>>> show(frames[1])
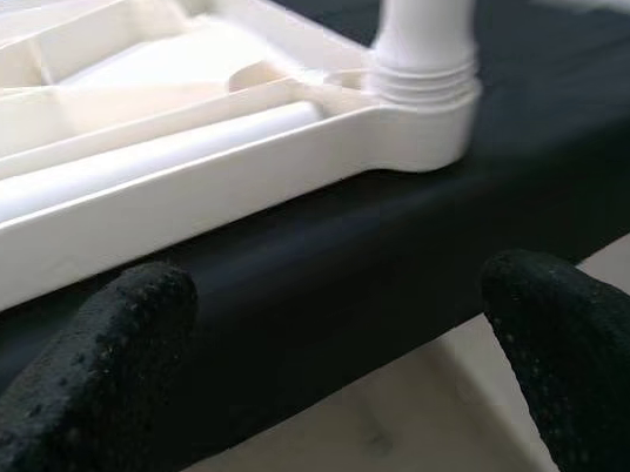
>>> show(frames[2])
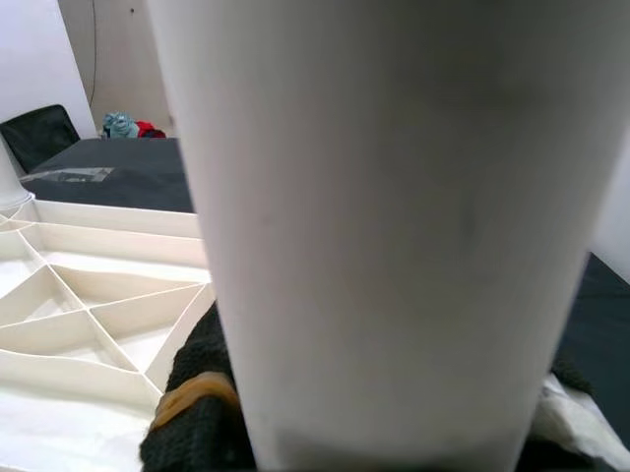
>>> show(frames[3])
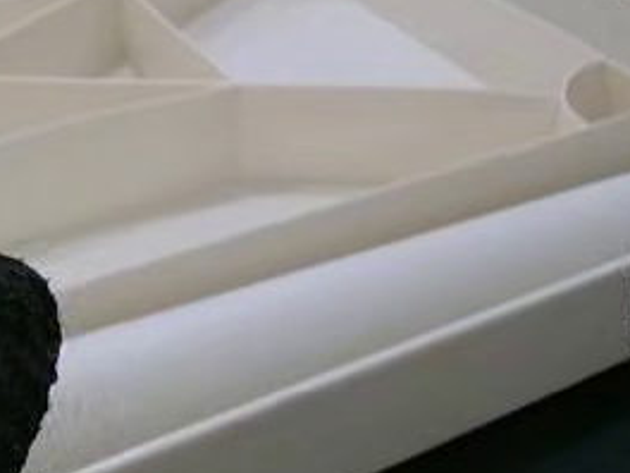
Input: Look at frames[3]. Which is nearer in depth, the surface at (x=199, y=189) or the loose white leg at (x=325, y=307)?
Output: the loose white leg at (x=325, y=307)
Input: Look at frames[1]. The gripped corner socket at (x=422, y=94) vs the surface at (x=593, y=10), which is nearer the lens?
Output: the gripped corner socket at (x=422, y=94)
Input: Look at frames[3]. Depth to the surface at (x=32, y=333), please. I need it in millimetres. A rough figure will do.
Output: approximately 95 mm
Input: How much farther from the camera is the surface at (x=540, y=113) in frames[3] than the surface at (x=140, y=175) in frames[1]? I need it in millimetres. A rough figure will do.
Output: 97 mm
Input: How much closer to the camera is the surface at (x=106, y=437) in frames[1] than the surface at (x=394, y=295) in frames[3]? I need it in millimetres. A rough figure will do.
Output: 148 mm
